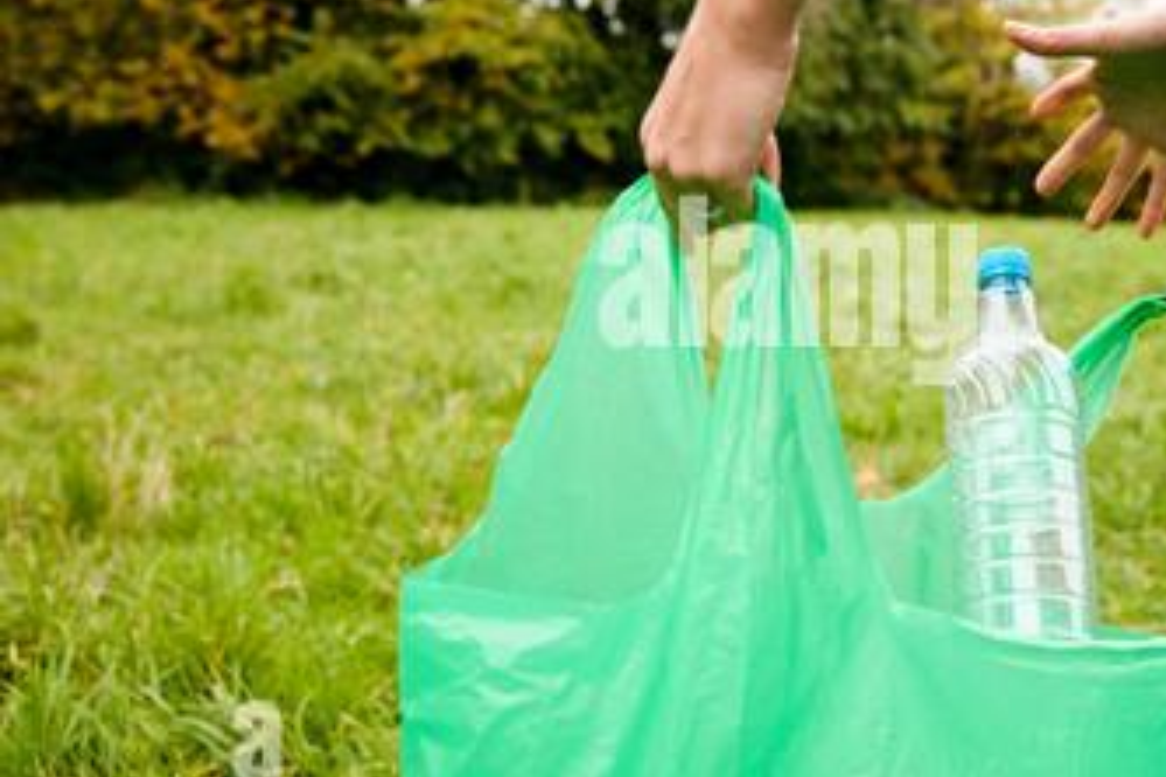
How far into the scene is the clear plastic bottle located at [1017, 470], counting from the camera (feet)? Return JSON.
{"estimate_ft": 4.3}
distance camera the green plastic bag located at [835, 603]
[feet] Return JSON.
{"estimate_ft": 3.8}
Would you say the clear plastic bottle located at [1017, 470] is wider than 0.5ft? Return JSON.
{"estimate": false}
